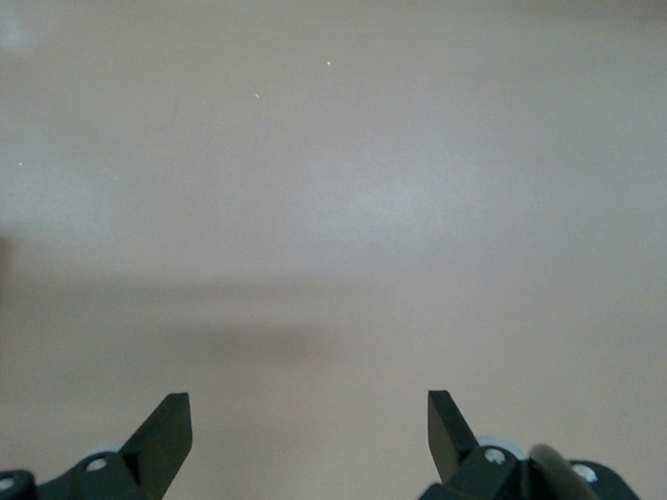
Query: depth from camera for the surface at (x=540, y=191)
Result: That's 23.7 inches.
Query: 40 inches: is the surface at (x=228, y=98) farther than that from the camera?
Result: no
Query: What is the distance between the camera and the surface at (x=420, y=151)?
Result: It's roughly 23.6 inches from the lens.
